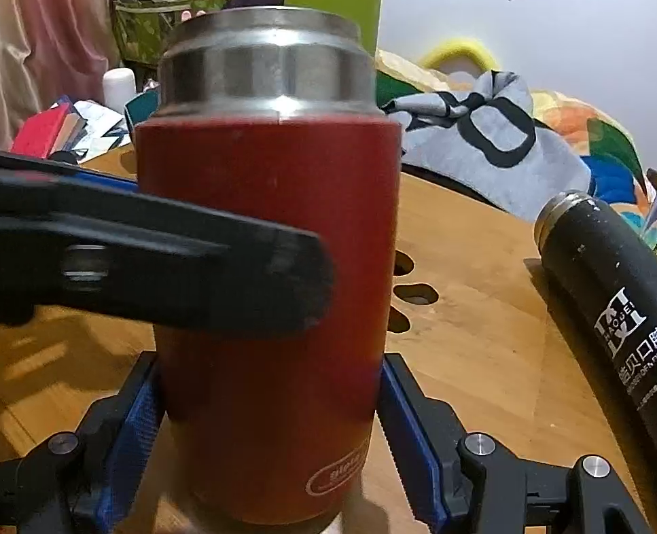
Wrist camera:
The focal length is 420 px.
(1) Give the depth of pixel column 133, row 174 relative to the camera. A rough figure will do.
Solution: 29 cm
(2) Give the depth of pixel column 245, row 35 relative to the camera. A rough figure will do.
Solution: 7 cm
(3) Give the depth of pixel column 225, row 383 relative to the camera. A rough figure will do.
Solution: 8 cm
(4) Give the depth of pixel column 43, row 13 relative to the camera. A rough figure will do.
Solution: 123 cm
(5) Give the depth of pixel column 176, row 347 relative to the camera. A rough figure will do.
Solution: 9 cm
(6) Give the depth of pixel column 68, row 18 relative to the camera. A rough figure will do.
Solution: 133 cm
